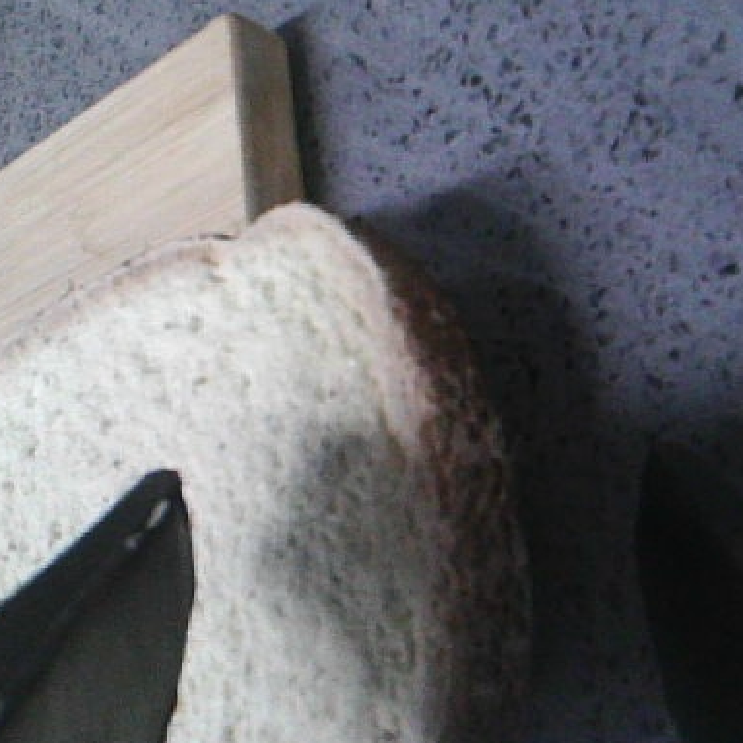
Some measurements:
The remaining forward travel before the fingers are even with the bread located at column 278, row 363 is 0.03 metres.
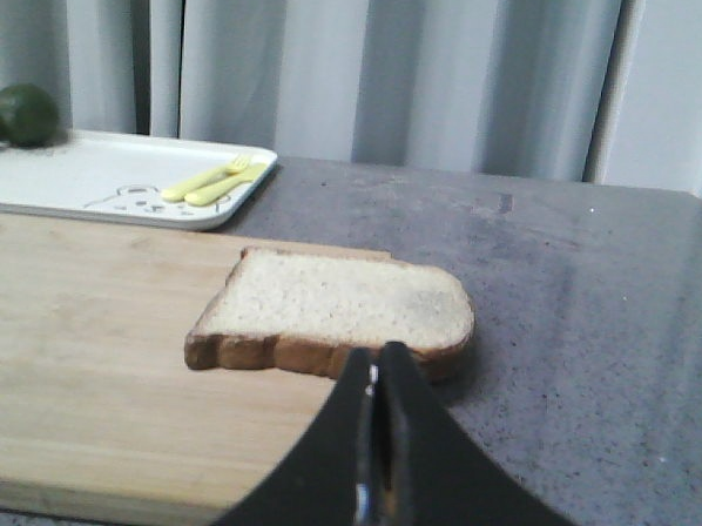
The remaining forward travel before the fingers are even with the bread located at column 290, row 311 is 0.17 metres.
